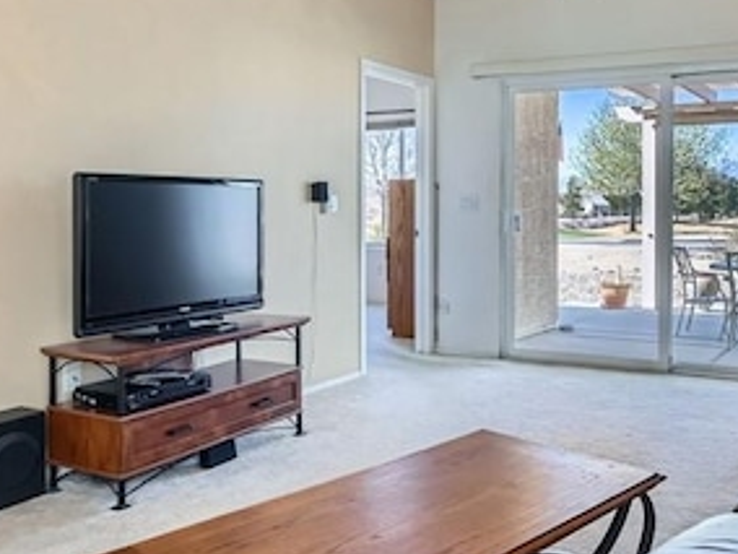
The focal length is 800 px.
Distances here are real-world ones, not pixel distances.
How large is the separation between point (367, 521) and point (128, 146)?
100 inches

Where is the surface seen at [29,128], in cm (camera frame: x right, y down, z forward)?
(-135, -62, 349)

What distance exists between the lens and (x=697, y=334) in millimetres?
5154

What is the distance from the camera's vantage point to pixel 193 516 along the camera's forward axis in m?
3.09

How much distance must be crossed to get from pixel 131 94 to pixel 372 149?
5085mm

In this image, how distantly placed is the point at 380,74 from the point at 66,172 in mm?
2479

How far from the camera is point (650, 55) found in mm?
4981

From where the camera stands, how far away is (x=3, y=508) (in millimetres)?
3248

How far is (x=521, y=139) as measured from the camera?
5.75 m

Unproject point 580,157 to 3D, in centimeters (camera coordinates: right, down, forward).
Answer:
(154, -87, 554)

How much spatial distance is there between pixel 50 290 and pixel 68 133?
66 cm

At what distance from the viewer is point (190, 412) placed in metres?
3.48

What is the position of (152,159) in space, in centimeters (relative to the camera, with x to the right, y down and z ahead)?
(-100, -57, 398)

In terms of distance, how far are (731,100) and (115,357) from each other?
3927 millimetres

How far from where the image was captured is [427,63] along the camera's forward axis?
5903mm

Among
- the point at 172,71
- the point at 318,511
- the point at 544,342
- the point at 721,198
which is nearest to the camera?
the point at 318,511

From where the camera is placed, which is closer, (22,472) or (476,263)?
(22,472)

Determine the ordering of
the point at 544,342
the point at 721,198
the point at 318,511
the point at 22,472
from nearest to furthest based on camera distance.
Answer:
the point at 318,511 → the point at 22,472 → the point at 721,198 → the point at 544,342

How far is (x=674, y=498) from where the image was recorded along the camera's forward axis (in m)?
2.92

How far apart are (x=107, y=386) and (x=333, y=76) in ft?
8.01

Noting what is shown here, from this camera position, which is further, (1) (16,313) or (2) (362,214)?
(2) (362,214)

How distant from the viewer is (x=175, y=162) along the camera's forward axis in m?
4.09

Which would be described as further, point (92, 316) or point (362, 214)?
point (362, 214)
